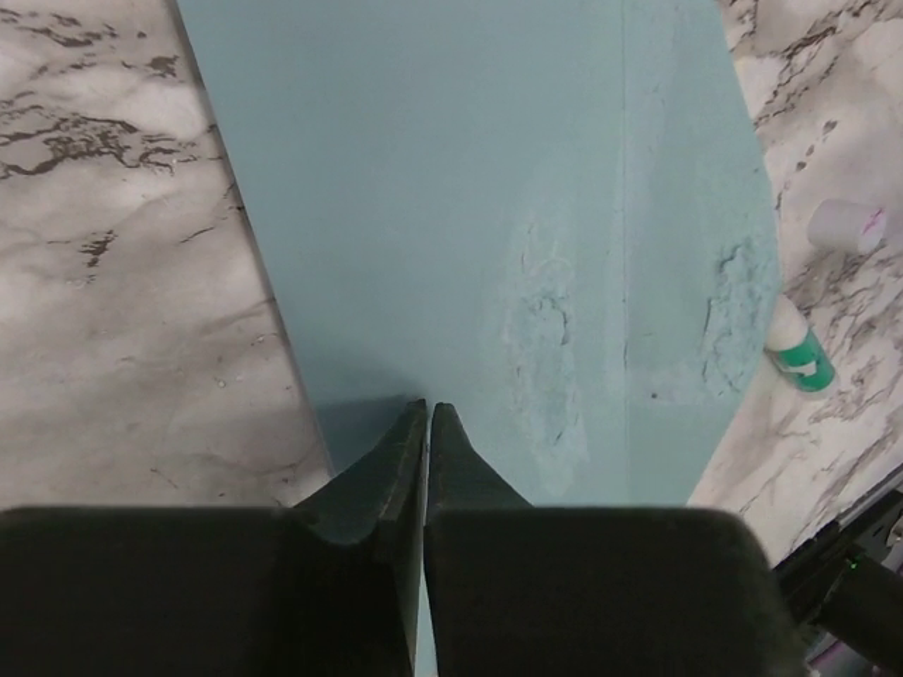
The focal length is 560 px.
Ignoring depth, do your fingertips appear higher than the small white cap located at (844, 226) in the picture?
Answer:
No.
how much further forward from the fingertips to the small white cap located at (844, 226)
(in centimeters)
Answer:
10.2 centimetres along the approach axis.
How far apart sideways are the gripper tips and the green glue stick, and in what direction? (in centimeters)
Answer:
Roughly 15.3 centimetres right for the green glue stick.
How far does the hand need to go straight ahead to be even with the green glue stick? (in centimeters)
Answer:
The green glue stick: 6.9 centimetres.
